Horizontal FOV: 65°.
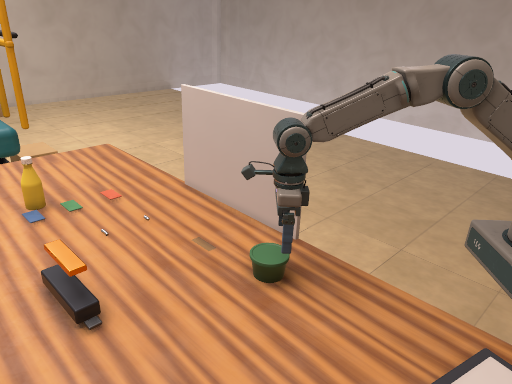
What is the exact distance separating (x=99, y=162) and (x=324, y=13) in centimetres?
573.6

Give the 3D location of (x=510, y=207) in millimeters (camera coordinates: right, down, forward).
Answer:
(2130, 130, 3381)

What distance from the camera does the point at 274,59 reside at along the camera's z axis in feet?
24.101

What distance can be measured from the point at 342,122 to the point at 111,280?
0.619 metres

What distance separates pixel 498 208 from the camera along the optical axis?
3353 millimetres

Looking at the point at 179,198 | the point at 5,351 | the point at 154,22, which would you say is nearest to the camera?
the point at 5,351

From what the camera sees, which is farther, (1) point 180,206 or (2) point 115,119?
(2) point 115,119

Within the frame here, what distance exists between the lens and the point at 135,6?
675.6cm

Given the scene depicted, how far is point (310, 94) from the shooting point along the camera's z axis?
22.915 ft

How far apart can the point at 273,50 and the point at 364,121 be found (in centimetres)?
694.8

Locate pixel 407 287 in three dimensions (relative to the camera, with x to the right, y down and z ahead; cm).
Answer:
(87.2, 54.9, 232.4)

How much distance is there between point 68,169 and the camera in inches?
60.43

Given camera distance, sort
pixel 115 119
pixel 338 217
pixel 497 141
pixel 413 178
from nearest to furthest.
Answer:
pixel 497 141 → pixel 338 217 → pixel 413 178 → pixel 115 119

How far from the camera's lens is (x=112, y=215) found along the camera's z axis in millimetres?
1213

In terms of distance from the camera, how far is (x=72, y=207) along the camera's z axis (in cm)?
123.5

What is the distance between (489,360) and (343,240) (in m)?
2.057

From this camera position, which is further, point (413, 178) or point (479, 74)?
point (413, 178)

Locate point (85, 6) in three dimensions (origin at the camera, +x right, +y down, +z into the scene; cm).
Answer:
(-262.0, -285.1, 620.8)

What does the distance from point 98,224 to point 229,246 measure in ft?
1.291

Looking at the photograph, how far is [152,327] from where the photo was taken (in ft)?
2.609

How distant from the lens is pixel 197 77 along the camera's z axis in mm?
8095

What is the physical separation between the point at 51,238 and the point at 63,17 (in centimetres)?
612.3

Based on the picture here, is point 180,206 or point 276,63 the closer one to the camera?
point 180,206
